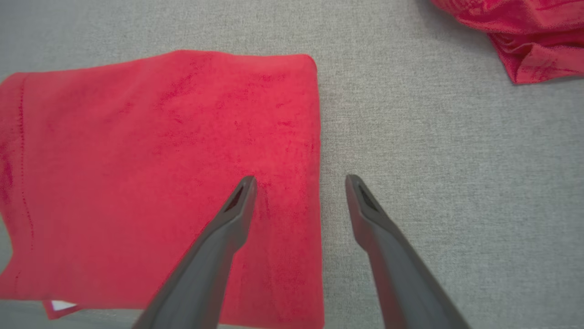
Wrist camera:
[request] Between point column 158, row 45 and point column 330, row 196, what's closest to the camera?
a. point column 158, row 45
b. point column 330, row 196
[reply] b
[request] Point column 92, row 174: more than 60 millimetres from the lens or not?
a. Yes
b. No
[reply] a
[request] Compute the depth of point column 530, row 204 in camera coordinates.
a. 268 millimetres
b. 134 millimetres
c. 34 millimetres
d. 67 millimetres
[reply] b
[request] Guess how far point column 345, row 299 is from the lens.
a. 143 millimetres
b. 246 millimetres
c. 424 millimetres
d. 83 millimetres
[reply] a
